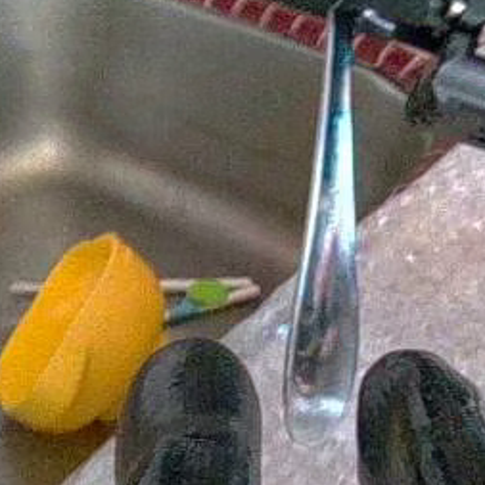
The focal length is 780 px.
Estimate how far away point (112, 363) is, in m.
0.387
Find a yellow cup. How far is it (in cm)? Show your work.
Pixel: (66, 369)
Opposite edges: (32, 427), (137, 253)
Span in the image = √((137 − 32)² + (427 − 253)²) = 203 px
Physical span ≈ 10.3 cm
Distance from the camera = focal length × physical span / span in the image = 780 × 10.3 / 203 = 39.6 cm
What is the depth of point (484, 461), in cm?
7.4
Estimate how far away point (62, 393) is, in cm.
37.5
